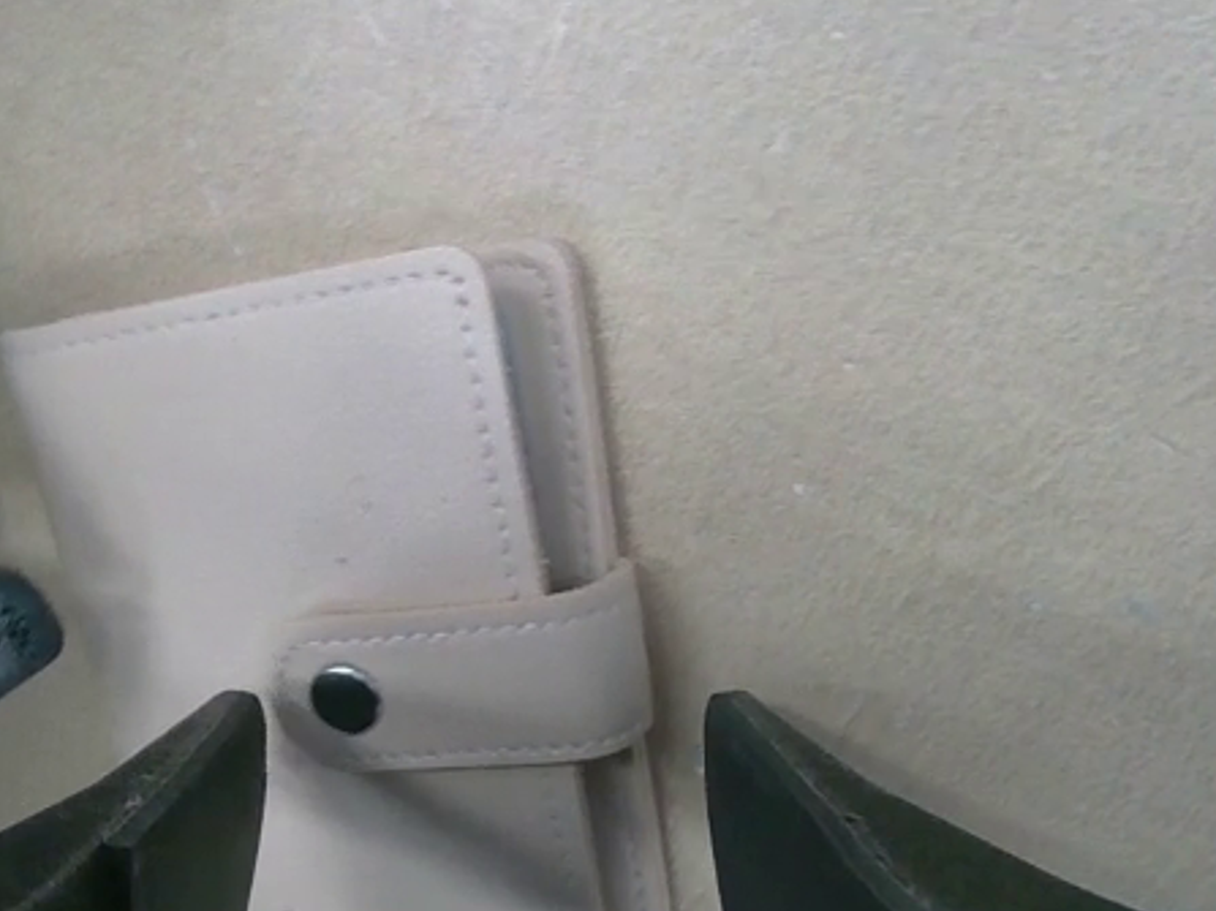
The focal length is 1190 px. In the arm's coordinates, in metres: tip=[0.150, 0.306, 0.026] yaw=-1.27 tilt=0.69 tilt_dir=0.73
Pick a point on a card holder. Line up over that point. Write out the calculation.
Card holder: pixel (316, 433)
Going straight down, the gripper lands at: (482, 716)
Offset right in the image ≈ -0.022 m
Offset up in the image ≈ 0.035 m
Image right, in the arm's axes = (cos(yaw), sin(yaw)) = (cos(-1.27), sin(-1.27)) = (0.296, -0.955)
Image up, in the arm's axes = (-sin(yaw), cos(yaw)) = (0.955, 0.296)
Move = offset right * image right + offset up * image up = -0.022 * (0.296, -0.955) + 0.035 * (0.955, 0.296) = (0.027, 0.031) m
Goal = tip + move = (0.150, 0.306) + (0.027, 0.031) = (0.177, 0.337) m
Length of the move = sqrt(0.027^2 + 0.031^2) = 0.041 m
Lined up before moving (within 0.02 m)? 0.041 >= 0.02, so no
